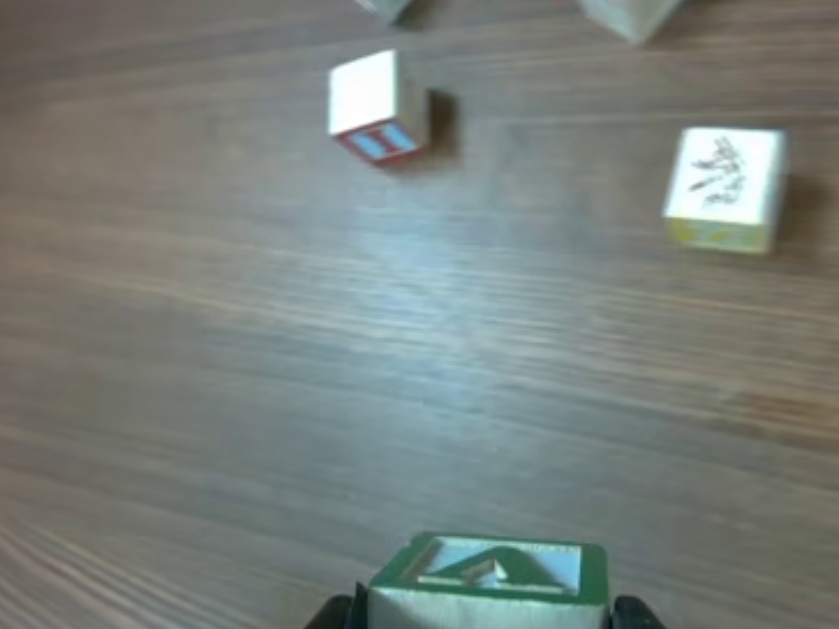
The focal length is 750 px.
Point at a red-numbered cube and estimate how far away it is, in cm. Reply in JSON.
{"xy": [375, 98], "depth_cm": 29.7}
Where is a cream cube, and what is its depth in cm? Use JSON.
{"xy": [724, 197], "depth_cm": 23.3}
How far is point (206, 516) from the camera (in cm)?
32.6
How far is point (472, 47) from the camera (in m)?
0.320
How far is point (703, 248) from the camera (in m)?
0.262
